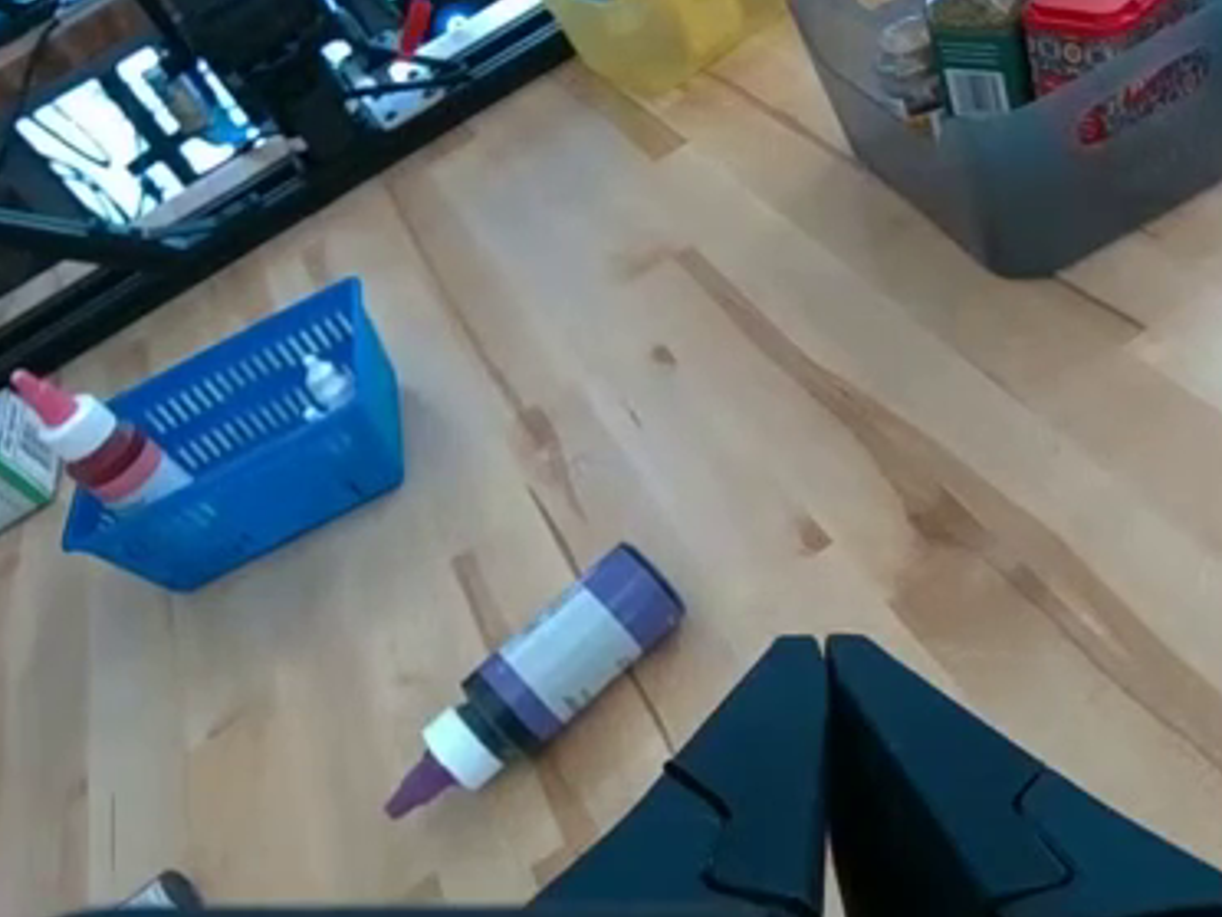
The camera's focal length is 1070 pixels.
[request] Length of the purple-capped bottle located at (602, 626) (m)?
[reply] 0.120
[request] How wide is the purple-capped bottle located at (602, 626) from the gripper's point of view (m)?
[reply] 0.034
[request] How far off is the grey bin located at (1033, 192) from the purple-capped bottle located at (602, 626) (m)?
[reply] 0.229
[request] Could you estimate how far the grey bin located at (1033, 192) is from the camera (m)?
[reply] 0.403
